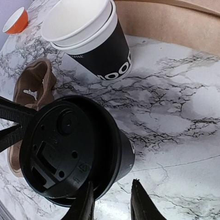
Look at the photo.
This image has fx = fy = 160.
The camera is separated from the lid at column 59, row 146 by 103 mm.
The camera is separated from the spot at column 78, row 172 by 92 mm.
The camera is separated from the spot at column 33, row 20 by 461 mm.
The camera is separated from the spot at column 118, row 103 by 232 mm.
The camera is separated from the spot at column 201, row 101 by 184 mm.
